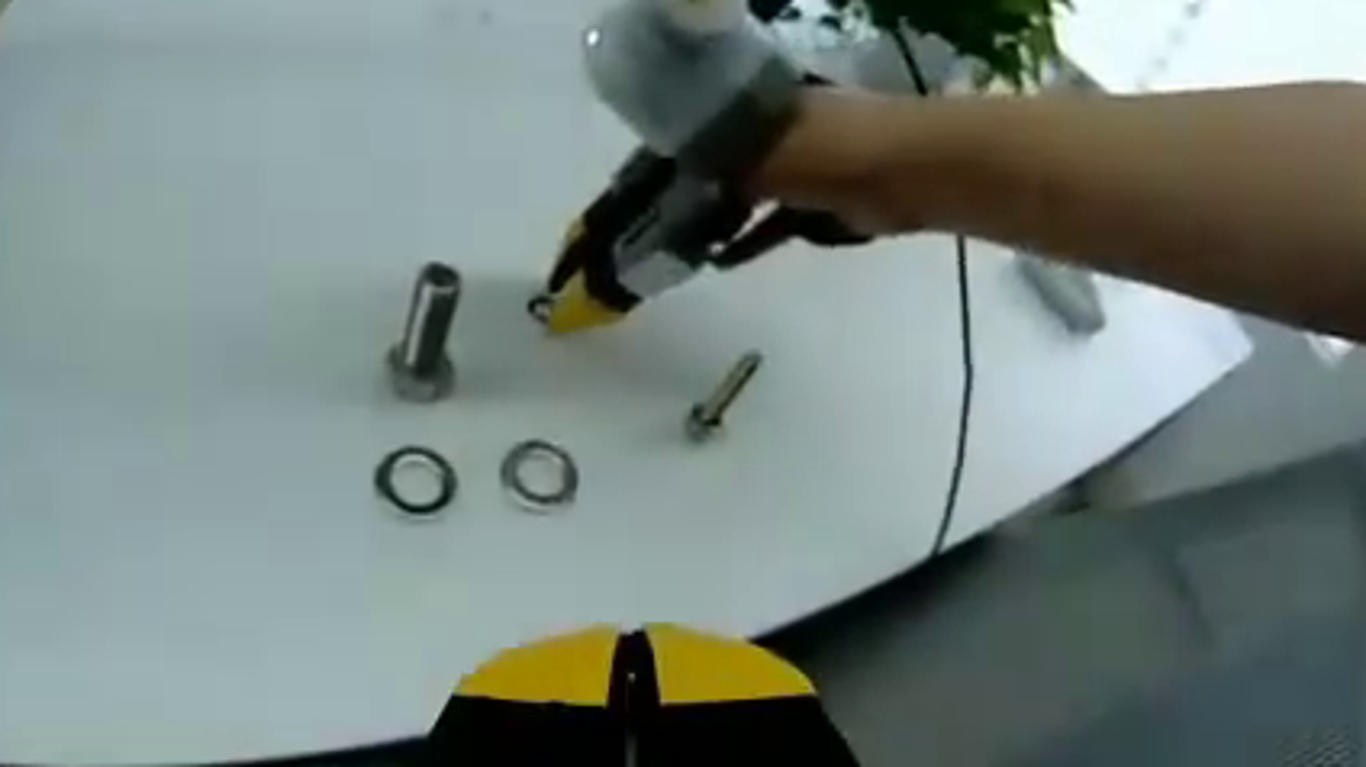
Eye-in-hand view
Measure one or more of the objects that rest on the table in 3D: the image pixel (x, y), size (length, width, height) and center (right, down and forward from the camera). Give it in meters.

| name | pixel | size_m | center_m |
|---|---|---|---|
| small metal bolt | [420, 365] | [0.031, 0.018, 0.066] | [-0.111, -0.018, 0.284] |

